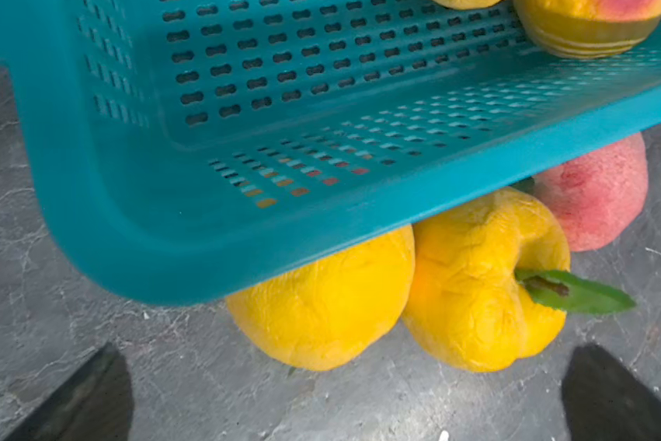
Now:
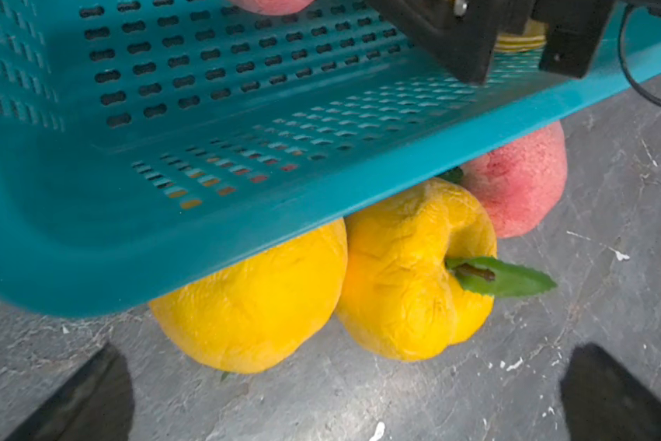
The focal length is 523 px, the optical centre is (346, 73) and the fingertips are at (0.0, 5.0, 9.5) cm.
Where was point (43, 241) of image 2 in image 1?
[132, 231]
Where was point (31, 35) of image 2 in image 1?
[121, 38]
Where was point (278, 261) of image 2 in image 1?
[348, 262]
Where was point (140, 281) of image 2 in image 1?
[217, 274]
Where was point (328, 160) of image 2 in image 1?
[399, 165]
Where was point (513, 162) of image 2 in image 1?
[589, 173]
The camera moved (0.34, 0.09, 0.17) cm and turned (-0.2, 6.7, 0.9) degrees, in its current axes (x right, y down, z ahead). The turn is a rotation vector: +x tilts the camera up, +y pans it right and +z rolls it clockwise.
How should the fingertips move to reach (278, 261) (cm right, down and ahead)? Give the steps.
In image 1: (348, 262)
Lens distortion: small, but non-square pixels can throw off triangulation
Depth by eye ≈ 17.4 cm
Right of the camera ≈ -2.2 cm
Down from the camera ≈ 5.8 cm
Offset = (right, down, depth) − fingertips = (-2.2, 5.8, 17.4) − (0.0, 5.0, 9.5) = (-2.2, 0.8, 7.9) cm
Would the fingertips close on that exact spot? no
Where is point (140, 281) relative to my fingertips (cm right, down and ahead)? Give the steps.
In image 1: (217, 274)
Lens distortion: small, but non-square pixels can throw off triangulation
Depth by eye ≈ 12.1 cm
Right of the camera ≈ -4.8 cm
Down from the camera ≈ 4.5 cm
Offset = (right, down, depth) − fingertips = (-4.8, 4.5, 12.1) − (0.0, 5.0, 9.5) = (-4.8, -0.5, 2.6) cm
Would the fingertips close on that exact spot? no
